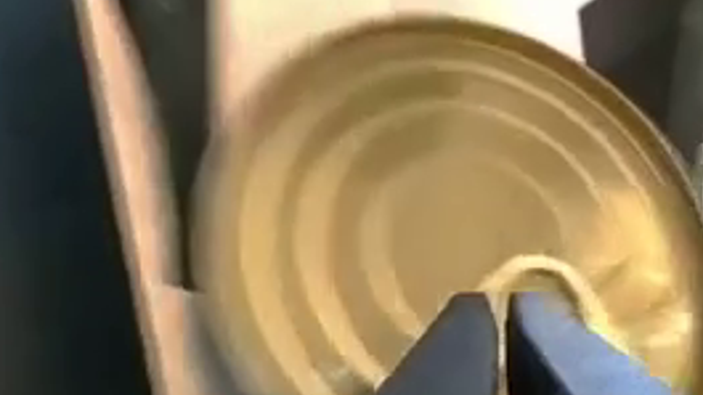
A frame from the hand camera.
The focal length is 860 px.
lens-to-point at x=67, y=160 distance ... 14.3 inches.
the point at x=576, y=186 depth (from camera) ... 5.5 inches.
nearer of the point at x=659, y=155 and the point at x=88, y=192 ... The point at x=659, y=155.
